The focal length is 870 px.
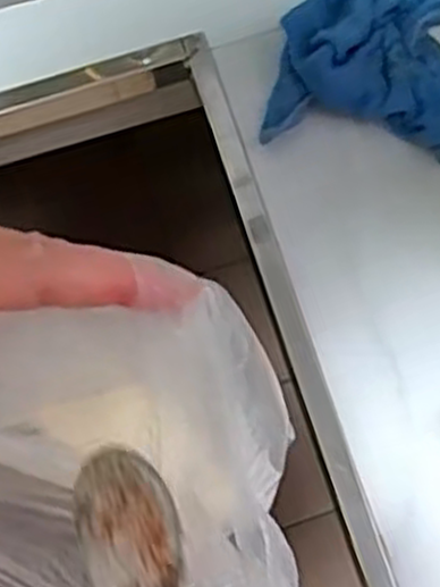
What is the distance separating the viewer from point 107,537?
0.768 feet

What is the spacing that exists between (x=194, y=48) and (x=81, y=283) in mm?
307

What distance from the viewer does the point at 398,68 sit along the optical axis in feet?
1.578

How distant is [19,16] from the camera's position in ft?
1.745

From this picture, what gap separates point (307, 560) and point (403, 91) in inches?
35.20

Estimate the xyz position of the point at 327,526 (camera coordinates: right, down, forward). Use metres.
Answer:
(0.155, 0.333, 1.244)

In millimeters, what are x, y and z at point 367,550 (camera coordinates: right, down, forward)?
(77, 132, 447)

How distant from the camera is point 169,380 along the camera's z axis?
11.45 inches

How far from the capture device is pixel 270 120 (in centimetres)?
48.5

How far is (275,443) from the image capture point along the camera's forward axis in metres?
0.374

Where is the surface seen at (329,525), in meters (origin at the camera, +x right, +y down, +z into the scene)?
(0.158, 0.332, 1.244)

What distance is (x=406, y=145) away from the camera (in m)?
0.485

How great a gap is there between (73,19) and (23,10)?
0.029 m

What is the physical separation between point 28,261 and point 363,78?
0.988ft

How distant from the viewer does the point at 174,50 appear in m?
0.509

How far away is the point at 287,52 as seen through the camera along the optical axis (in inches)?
19.14

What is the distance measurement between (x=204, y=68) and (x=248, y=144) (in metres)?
0.058
